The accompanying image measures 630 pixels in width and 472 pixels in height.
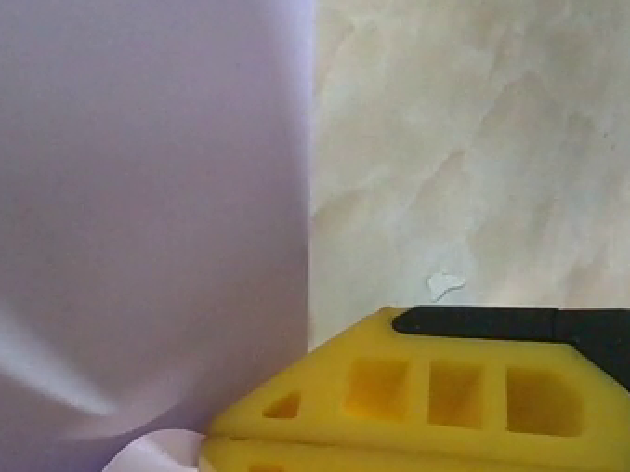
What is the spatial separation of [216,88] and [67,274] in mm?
35

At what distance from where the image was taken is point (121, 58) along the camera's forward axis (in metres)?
0.094

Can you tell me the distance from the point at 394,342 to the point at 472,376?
0.013 meters

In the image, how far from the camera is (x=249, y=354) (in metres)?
0.126

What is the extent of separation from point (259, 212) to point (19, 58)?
0.048 meters

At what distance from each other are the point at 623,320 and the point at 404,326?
0.032m

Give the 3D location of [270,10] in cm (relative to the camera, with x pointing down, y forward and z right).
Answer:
(-3.5, 11.3, -0.7)

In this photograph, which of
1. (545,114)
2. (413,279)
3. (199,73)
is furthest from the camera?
(545,114)

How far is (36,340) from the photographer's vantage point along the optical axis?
0.093 metres

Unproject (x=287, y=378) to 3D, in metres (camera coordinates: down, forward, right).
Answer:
(0.023, 0.120, -0.005)

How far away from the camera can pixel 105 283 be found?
0.328 feet

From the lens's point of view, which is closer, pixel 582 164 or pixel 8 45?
pixel 8 45

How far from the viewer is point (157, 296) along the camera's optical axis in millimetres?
108

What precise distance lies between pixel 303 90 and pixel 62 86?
45 millimetres

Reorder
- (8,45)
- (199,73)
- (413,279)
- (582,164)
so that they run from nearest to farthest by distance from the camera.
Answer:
(8,45), (199,73), (413,279), (582,164)

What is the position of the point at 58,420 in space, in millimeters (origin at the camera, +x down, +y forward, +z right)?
(26, 98, -36)

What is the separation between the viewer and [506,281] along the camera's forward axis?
197 millimetres

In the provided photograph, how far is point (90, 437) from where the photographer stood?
0.103 m

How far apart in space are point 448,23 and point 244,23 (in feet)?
0.185

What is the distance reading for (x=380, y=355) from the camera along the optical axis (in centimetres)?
11.8

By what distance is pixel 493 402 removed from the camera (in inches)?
4.28

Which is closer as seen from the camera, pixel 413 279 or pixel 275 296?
pixel 275 296
